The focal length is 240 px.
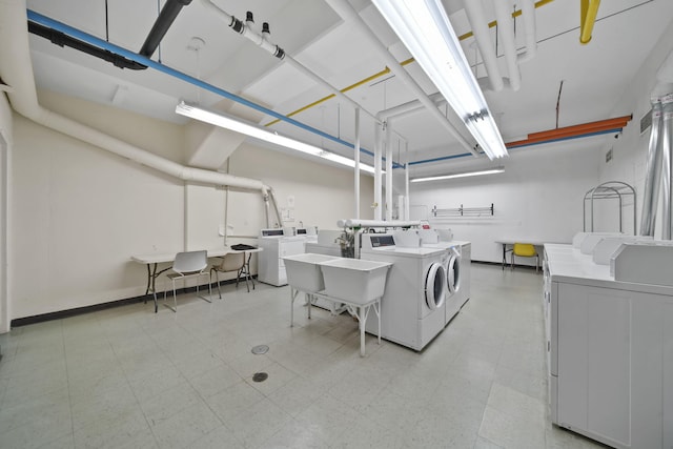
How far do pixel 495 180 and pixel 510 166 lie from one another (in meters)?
0.44

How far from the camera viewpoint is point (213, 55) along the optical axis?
2.54 meters

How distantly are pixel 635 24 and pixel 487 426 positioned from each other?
11.9 feet

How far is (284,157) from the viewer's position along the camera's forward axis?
5.81 meters

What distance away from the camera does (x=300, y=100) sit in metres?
3.44

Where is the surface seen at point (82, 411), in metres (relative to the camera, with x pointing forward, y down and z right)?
(1.59, 1.26, -1.70)

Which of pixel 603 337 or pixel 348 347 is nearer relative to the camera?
pixel 603 337

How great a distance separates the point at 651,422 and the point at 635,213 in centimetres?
246

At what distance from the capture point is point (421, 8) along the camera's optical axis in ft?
4.08

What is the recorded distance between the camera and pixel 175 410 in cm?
160

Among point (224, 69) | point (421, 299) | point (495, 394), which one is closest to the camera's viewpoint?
point (495, 394)

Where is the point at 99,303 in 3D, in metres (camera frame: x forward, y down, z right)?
(3.40, 1.13, -3.40)

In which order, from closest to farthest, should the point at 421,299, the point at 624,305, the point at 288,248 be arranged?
the point at 624,305
the point at 421,299
the point at 288,248

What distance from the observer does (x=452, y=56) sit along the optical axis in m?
1.61

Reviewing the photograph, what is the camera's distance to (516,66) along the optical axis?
2006mm

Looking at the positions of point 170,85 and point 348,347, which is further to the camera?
point 170,85

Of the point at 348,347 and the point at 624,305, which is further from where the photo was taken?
the point at 348,347

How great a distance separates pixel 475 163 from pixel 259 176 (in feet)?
18.5

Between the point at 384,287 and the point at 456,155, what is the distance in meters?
4.57

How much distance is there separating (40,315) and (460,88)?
5421 mm

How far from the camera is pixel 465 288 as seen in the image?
3.55 metres

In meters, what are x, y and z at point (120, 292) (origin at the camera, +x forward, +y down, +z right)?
(3.58, 1.03, -3.26)

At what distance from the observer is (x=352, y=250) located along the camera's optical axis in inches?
115
